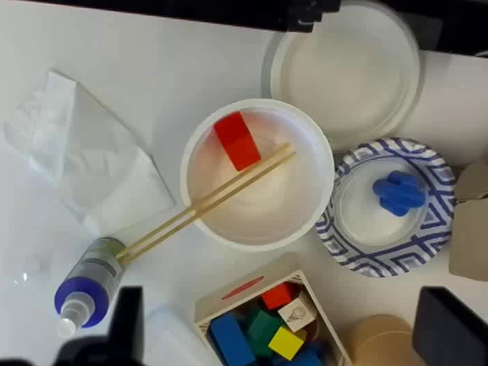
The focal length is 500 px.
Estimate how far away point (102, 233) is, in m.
0.592
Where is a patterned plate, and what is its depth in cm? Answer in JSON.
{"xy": [385, 260], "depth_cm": 56.9}
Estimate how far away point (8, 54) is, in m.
0.542
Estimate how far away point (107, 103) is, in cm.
55.2
